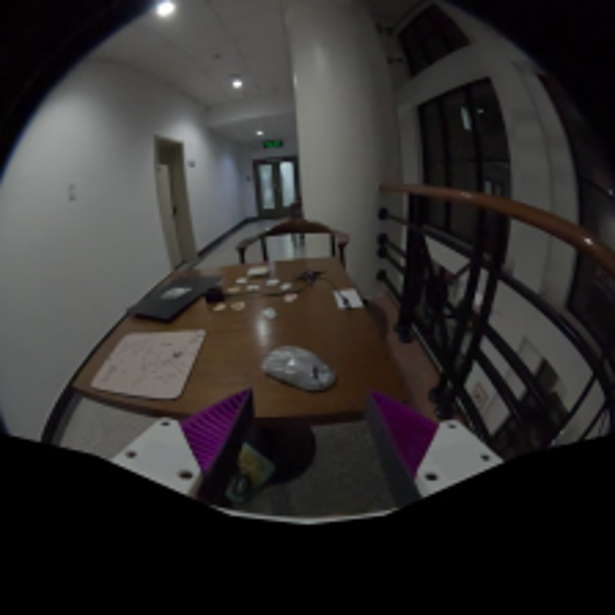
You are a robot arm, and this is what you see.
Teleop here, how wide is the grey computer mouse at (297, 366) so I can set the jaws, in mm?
~64 millimetres

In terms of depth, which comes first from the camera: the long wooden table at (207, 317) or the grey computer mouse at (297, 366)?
the grey computer mouse

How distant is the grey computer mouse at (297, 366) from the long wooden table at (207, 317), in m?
~0.333 metres

